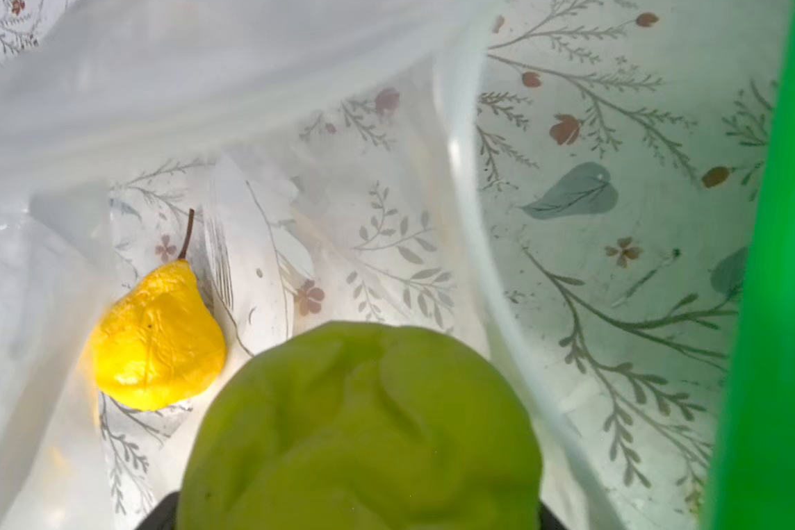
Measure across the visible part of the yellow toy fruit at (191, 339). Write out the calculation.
Real size ≈ 5.3 cm
Opposite edges: (132, 289), (224, 366)
Size in pixels = √((224 - 132)² + (366 - 289)²) = 120 px
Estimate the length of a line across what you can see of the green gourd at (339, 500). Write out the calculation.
Real size ≈ 5.9 cm
Opposite edges: (179, 500), (539, 500)
Size in pixels = 539 - 179 = 360 px
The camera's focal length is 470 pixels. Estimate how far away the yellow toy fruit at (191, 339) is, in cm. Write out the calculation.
Distance from the camera = focal length · real size / size in pixels = 470 · 5.3 / 120 = 20.8 cm
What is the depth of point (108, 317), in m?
0.21
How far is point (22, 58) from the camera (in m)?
0.33
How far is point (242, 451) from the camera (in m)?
0.08
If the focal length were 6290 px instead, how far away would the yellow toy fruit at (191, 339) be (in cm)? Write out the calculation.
Distance from the camera = focal length · real size / size in pixels = 6290 · 5.3 / 120 = 277.8 cm
